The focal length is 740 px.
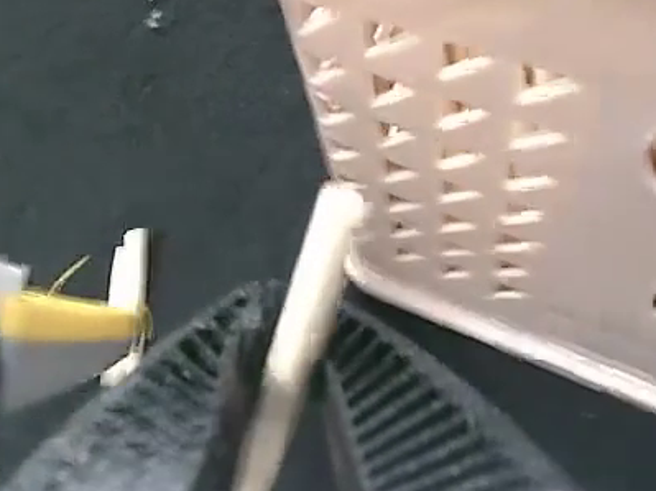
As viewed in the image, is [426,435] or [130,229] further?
[130,229]

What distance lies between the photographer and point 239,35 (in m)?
0.311

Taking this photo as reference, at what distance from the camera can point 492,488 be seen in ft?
0.296

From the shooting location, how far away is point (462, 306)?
0.242 meters

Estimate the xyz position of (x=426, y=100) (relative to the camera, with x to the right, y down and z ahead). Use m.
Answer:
(0.020, -0.030, 0.152)

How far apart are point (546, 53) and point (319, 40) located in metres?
0.048

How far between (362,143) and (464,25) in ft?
0.191

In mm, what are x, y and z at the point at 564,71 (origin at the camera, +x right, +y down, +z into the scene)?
(40, -30, 126)

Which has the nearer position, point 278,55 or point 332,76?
point 332,76

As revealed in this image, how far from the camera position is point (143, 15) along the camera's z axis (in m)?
0.324

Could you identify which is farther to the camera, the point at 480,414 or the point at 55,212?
the point at 55,212

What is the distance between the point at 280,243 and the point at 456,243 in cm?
7.9

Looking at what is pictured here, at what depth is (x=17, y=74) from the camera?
31.9 cm

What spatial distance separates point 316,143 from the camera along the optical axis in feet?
0.923

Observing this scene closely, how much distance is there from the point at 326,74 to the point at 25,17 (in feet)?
0.758

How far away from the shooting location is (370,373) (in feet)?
0.363

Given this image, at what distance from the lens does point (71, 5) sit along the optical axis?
0.333 meters

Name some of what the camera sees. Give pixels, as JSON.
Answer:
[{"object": "single wooden chopstick", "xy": [301, 299]}]
